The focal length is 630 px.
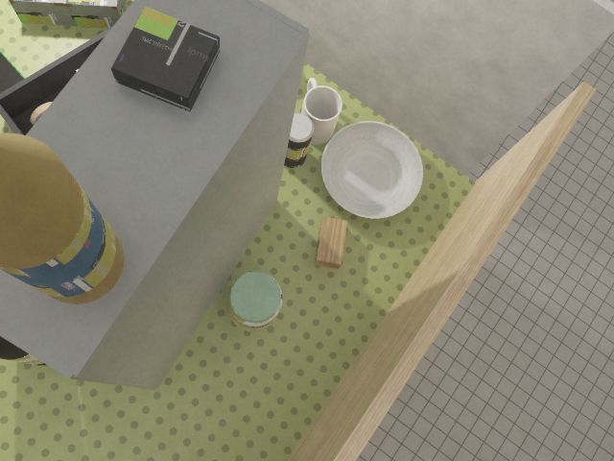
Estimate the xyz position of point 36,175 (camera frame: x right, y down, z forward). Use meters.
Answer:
(-0.149, -0.030, 0.346)

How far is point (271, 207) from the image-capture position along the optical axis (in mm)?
1129

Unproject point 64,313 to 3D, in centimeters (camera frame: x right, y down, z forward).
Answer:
(-20.6, 7.1, 53.3)

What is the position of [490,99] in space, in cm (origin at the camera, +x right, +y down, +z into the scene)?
(40.9, -29.1, 139.2)

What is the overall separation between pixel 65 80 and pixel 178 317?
573mm

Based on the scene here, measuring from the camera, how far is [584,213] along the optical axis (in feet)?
6.53

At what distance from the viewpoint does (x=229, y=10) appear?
24.64 inches

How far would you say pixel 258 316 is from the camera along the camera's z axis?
984 millimetres

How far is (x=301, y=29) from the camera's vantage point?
0.63 metres

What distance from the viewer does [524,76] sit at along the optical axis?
1267 millimetres

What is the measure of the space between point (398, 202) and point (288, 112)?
0.46m

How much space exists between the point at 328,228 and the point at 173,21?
0.59m

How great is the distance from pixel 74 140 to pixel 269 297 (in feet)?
1.59

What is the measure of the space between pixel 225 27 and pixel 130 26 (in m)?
0.09

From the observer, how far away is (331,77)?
1.74 metres

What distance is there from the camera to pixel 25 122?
1.15m

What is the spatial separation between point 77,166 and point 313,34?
1.17 meters

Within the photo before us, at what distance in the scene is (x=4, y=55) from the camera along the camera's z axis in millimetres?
1171
